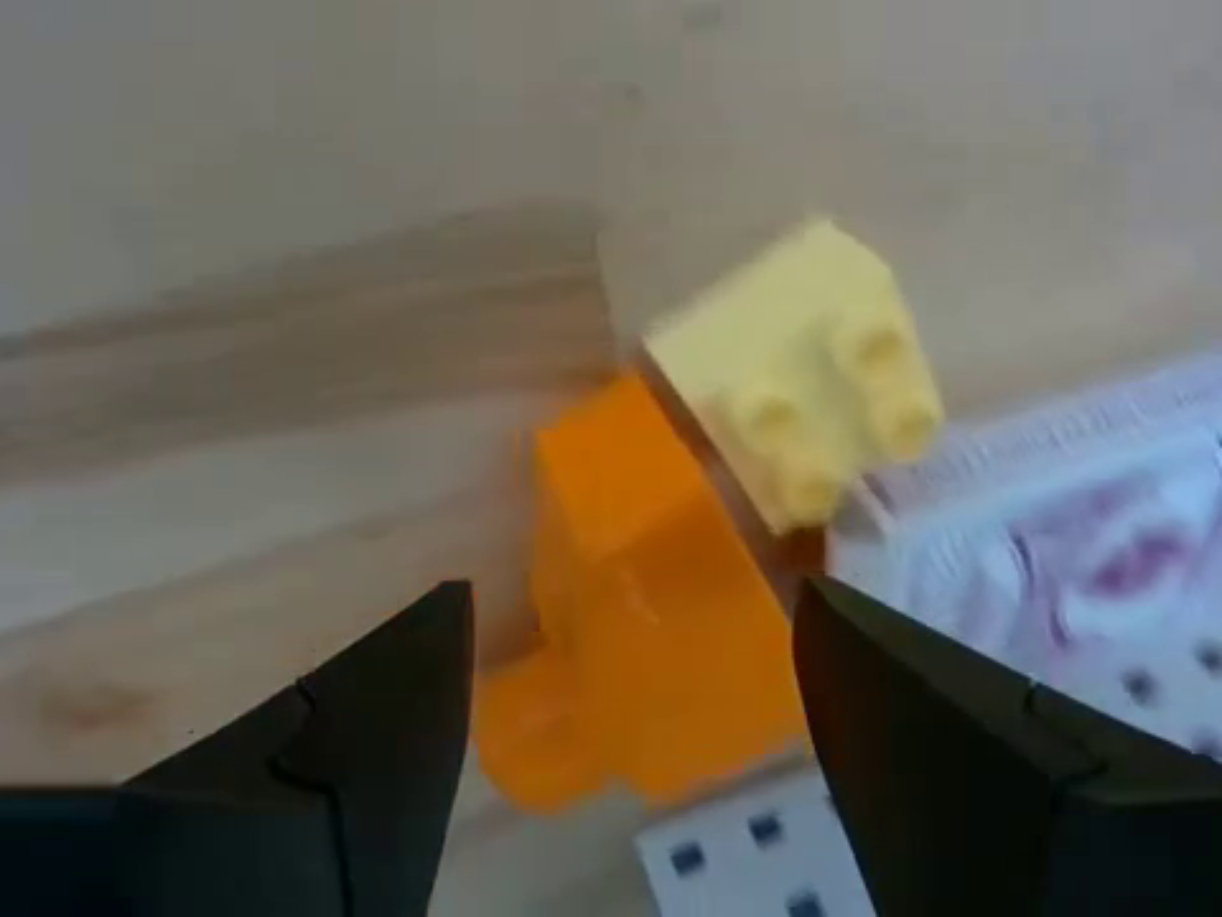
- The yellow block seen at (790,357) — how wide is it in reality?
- 3.0 cm
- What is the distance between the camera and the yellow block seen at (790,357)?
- 10.7 cm
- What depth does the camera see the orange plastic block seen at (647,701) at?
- 12.1 cm
